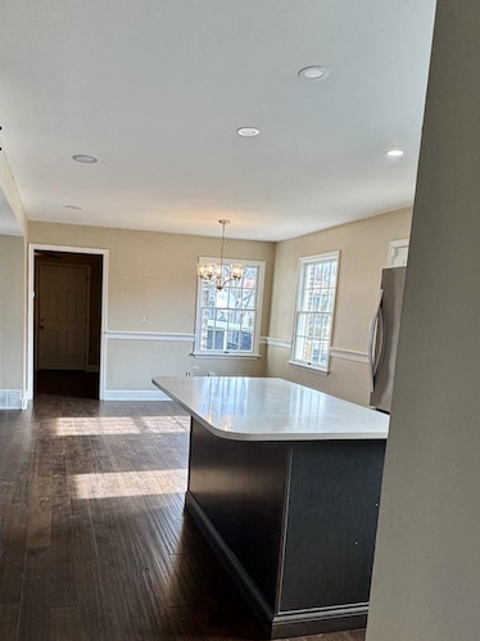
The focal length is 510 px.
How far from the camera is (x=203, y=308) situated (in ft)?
26.4

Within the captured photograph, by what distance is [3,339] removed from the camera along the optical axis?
6.37 metres

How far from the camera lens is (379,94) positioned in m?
2.90

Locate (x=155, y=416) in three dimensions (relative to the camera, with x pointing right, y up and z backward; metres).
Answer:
(-1.11, -1.28, -6.49)

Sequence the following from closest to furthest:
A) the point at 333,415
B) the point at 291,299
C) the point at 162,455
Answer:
the point at 333,415, the point at 162,455, the point at 291,299

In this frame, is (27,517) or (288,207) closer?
(27,517)

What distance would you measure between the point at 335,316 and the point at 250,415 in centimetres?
439

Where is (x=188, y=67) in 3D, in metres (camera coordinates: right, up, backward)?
(-0.27, 1.20, -2.63)

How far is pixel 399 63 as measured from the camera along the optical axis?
2582mm

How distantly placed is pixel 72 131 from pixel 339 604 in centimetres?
331

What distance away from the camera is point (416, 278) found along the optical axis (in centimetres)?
120

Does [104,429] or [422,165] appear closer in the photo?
[422,165]

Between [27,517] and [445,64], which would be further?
[27,517]

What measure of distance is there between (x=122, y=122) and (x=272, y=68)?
1169mm

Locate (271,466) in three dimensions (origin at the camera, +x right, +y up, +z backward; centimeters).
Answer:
(14, -68, -230)

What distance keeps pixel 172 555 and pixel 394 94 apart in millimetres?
2771

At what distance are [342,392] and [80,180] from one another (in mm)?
3804

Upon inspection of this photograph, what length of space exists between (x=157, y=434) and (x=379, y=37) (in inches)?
170

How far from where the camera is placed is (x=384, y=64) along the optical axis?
8.51 feet

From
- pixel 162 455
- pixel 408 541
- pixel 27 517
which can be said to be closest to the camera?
pixel 408 541

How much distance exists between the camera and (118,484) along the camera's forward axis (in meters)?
3.87

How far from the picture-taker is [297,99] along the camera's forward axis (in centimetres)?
298

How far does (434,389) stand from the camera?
1.11 m
